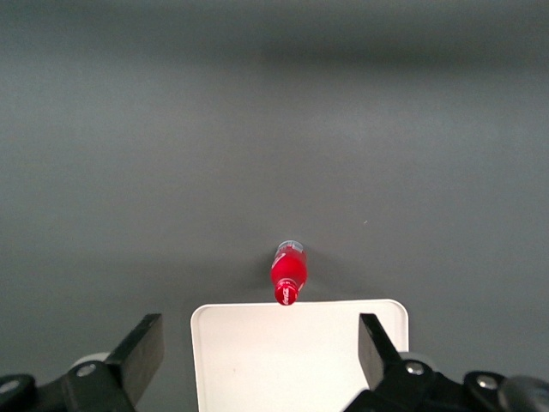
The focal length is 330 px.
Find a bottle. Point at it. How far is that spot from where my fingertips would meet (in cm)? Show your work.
Where the fingertips would meet: pixel (257, 320), depth ~ 15.5 cm
Bottle: pixel (288, 269), depth ~ 42.5 cm
Forward = object depth - fingertip depth = 42.5 - 15.5 = 27.0 cm
Right of the fingertips ~ 2.3 cm
Down from the fingertips ~ 2.8 cm
Straight-line distance = sqrt(forward**2 + right**2 + down**2) = sqrt(27.0**2 + 2.3**2 + 2.8**2) = 27.2 cm
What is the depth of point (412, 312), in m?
0.568
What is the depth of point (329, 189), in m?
0.556
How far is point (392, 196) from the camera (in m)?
0.552
